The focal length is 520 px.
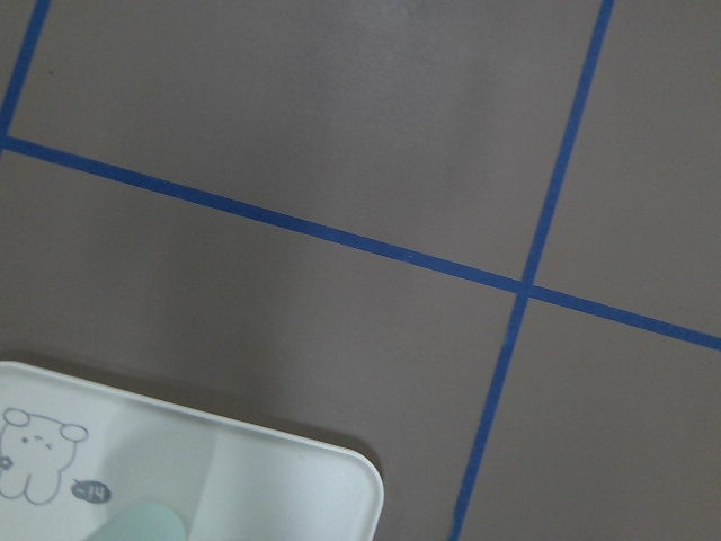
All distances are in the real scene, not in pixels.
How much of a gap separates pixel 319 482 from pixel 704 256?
34.4cm

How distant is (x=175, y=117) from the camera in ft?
1.25

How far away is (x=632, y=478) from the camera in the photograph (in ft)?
1.33

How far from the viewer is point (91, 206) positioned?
14.85 inches

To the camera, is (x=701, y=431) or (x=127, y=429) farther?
(x=701, y=431)

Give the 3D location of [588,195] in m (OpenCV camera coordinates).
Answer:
(0.174, -0.056, 0.398)

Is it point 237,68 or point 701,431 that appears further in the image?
point 701,431

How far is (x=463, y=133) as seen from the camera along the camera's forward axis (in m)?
0.39

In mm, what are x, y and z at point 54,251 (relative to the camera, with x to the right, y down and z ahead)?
(-222, -12, 376)

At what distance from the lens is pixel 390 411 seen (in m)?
0.39

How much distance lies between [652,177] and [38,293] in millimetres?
468

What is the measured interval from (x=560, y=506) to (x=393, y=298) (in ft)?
0.68

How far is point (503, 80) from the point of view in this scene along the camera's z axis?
39.2 cm

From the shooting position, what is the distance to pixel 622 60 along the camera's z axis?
0.40 metres

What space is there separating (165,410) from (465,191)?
0.28 meters

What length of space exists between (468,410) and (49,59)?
1.320 ft

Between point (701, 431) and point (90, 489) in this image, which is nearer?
point (90, 489)

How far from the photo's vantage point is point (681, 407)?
0.41 m

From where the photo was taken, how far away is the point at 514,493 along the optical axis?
1.311ft

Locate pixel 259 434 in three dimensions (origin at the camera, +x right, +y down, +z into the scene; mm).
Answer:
(-75, 122, 383)

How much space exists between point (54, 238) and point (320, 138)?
0.21m
